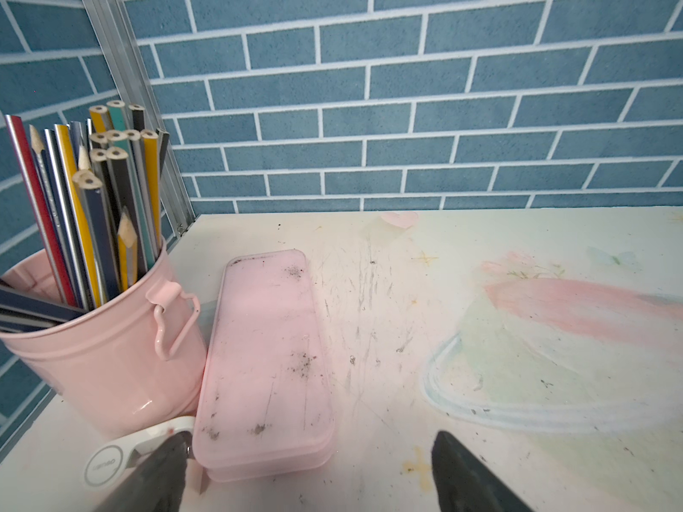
Q: What's the depth of pixel (512, 432) in this frame? (in centimeters) Answer in JSON.
A: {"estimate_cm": 20.1}
Q: What's the depth of the flat pink case at (263, 355) in this frame? (in centimeters) Answer in JSON.
A: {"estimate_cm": 20.9}
Q: What's the depth of pixel (32, 358) in this frame? (in centimeters) Answer in JSON.
A: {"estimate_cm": 11.9}
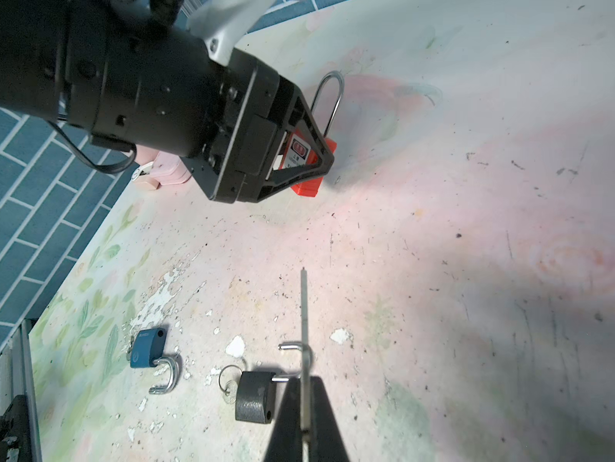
Q: What's the depth of pixel (272, 257) in this frame? (in centimeters) Answer in JSON.
A: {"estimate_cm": 25.5}
Q: What's the depth of the key at (303, 316) in this frame? (in centimeters) Answer in JSON.
A: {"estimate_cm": 21.1}
Q: What's the depth of pixel (359, 379) in this frame? (in centimeters) Answer in JSON.
A: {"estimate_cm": 17.1}
